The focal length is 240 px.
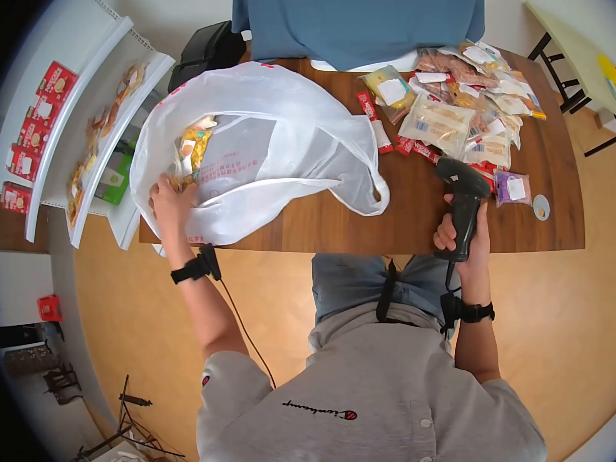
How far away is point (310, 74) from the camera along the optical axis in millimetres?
460

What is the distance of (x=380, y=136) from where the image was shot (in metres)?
0.41

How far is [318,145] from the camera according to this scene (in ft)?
1.44

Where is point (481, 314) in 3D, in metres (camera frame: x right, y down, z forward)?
(0.303, 0.151, 0.315)

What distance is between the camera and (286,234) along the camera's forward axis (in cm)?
44.4

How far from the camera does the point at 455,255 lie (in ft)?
1.09

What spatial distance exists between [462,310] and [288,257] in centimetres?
83.6

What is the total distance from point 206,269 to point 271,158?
0.808 ft

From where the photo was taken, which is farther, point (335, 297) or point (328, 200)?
point (335, 297)

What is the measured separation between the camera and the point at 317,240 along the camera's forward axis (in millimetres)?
432

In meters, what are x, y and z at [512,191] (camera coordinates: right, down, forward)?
(0.381, -0.075, 0.315)

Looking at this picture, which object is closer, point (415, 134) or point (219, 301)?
point (415, 134)

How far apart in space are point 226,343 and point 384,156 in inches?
17.79

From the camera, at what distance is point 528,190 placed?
31.8 centimetres

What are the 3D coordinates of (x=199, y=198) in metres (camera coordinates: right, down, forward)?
(-0.239, -0.070, 0.477)

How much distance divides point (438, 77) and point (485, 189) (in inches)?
9.22

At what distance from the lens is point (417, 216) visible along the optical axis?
0.40 meters

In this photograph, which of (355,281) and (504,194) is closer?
(504,194)

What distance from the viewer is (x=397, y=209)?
1.343 ft

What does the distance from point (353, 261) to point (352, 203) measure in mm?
214

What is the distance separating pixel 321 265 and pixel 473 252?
36.2cm
